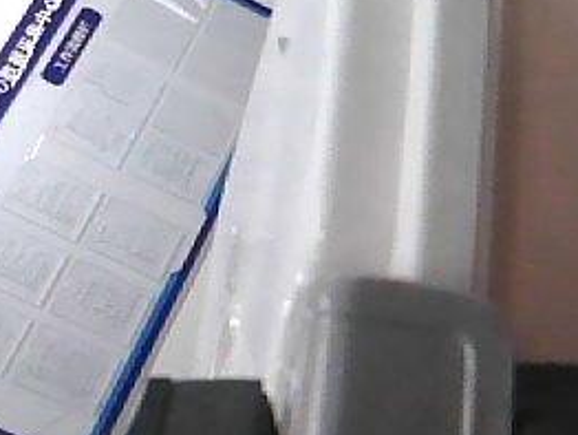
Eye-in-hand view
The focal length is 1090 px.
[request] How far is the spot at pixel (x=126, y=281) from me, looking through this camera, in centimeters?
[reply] 283.0 cm.
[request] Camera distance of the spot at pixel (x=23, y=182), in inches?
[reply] 110.5 in.
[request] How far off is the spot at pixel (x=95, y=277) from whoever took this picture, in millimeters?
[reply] 2812 mm.
